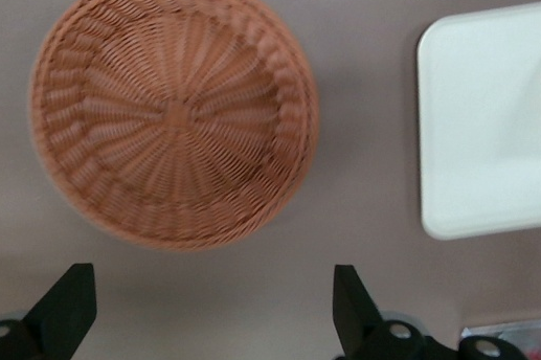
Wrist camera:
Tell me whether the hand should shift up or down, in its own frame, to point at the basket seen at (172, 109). Up.
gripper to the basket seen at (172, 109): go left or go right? Left.
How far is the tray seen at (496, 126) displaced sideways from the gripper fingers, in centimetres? 30.6 cm right.
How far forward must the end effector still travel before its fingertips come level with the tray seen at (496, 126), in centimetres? 31.5 cm.
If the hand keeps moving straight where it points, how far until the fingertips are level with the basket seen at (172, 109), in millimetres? 299 mm.
